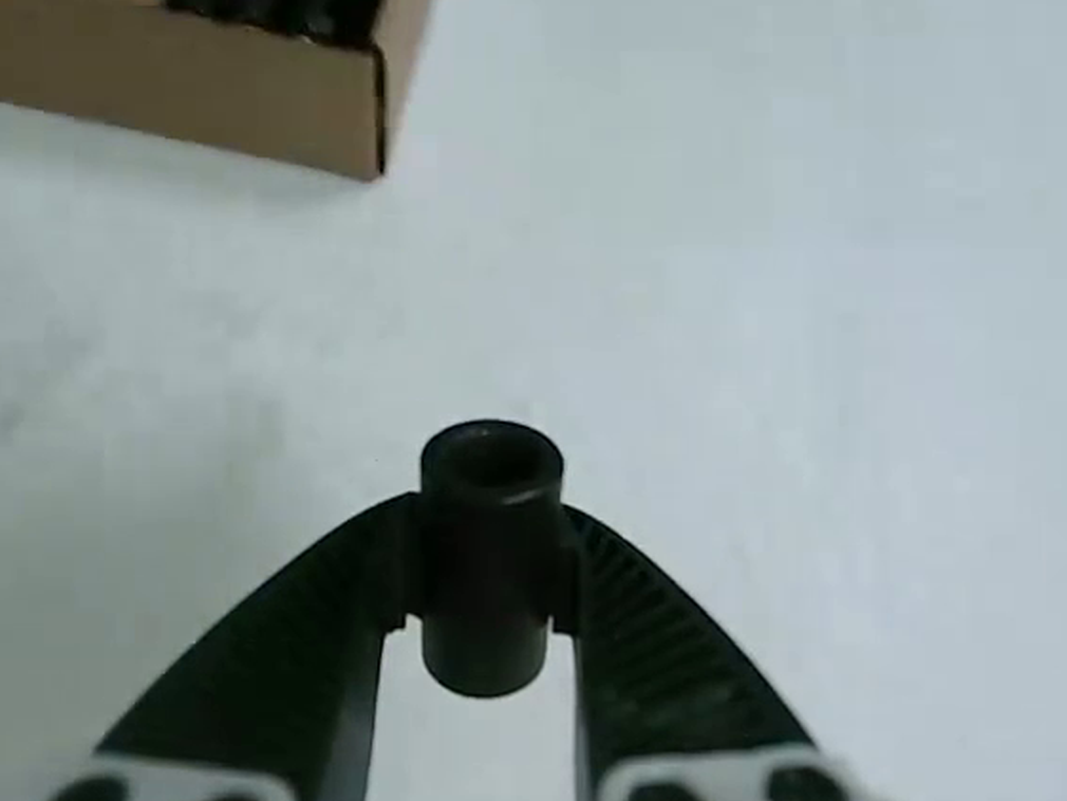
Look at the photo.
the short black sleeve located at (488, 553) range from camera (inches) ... 4.7
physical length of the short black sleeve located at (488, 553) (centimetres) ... 4.3
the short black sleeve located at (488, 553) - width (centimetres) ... 2.3
